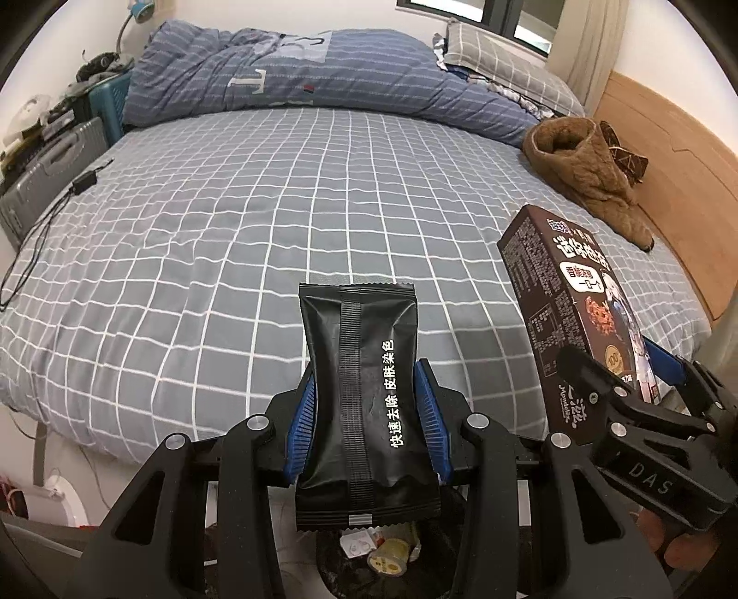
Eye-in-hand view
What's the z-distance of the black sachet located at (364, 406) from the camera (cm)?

11.0 cm

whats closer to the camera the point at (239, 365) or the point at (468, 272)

the point at (239, 365)

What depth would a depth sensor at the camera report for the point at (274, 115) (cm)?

68.7 cm

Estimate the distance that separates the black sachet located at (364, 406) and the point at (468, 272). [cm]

28.0 cm

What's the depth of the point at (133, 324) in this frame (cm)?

22.8 cm

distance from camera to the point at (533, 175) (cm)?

66.0 cm

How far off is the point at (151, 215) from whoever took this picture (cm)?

33.7 cm

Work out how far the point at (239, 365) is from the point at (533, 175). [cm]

85.0 cm

